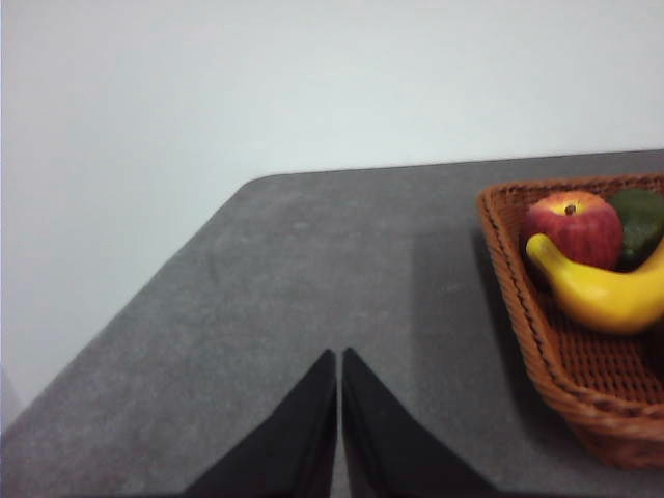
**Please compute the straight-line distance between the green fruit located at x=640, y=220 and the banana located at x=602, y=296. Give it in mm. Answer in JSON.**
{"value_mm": 112}

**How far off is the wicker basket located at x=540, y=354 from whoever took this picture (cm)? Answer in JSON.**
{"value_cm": 23.4}

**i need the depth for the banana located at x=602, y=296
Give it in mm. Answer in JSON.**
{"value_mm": 285}

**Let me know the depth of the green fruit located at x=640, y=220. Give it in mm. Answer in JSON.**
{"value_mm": 357}

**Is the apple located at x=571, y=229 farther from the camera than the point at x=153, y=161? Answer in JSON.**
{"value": false}

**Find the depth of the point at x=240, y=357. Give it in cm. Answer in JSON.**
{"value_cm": 35.5}

